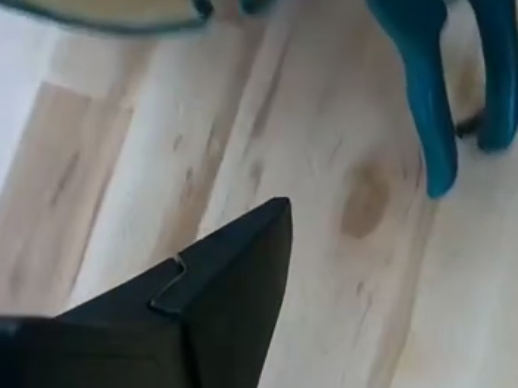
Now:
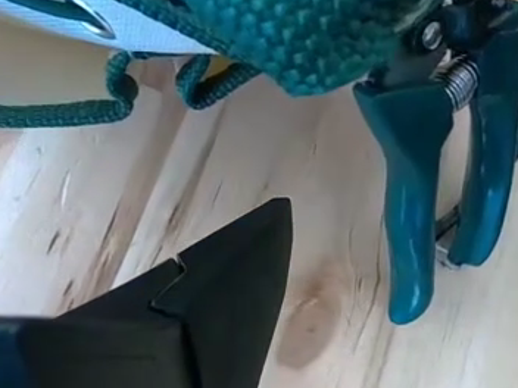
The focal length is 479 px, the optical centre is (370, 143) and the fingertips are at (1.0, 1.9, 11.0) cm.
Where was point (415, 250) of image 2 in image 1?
[438, 139]
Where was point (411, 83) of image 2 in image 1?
out of view
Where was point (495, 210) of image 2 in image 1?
[510, 102]
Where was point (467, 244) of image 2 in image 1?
[492, 132]
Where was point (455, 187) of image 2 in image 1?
[484, 87]
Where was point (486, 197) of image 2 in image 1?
[499, 91]
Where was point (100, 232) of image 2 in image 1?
[206, 135]
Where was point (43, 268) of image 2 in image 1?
[171, 162]
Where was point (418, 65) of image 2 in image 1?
out of view
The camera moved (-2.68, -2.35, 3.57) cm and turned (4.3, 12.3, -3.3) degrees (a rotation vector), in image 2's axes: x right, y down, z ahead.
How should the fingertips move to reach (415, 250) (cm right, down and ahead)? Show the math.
Match in image 1: (438, 139)
Lens distortion: small
With the camera's turn undone = (438, 139) rotated by (-4.3, -12.3, 3.3) degrees = (334, 176)
Shift in x = 334 − 415 = -81 px
Pixels from centre = 334 − 370 = -36 px
Depth = (focal length × move right − pixels from centre × move ahead) / shift = (479 × (-2.68) − (-36) × 3.57) / (-81) = (-1283.72 − (-128.52)) / (-81) = -1155.2 / (-81) = 14.3 cm
Right of the camera = (x − centre x) × depth / focal length = (415 − 370) × 14.3 / 479 = 1.3 cm
Down from the camera = (y − centre y) × depth / focal length = (250 − 143) × 14.3 / 479 = 3.2 cm
Offset = (right, down, depth) − fingertips = (1.3, 3.2, 14.3) − (1.0, 1.9, 11.0) = (0.3, 1.3, 3.3) cm
Is that point where the fingertips would close? no
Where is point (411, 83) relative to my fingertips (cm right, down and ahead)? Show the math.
Match in image 1: out of view, so can't triangulate
Depth by eye ≈ 10.8 cm
Right of the camera = (x − centre x) × depth / focal length = (411 − 370) × 10.8 / 479 = 0.9 cm
Down from the camera = (y − centre y) × depth / focal length = (83 − 143) × 10.8 / 479 = -1.4 cm
Offset = (right, down, depth) − fingertips = (0.9, -1.4, 10.8) − (1.0, 1.9, 11.0) = (-0.1, -3.3, -0.2) cm
Is that point where the fingertips would close? no
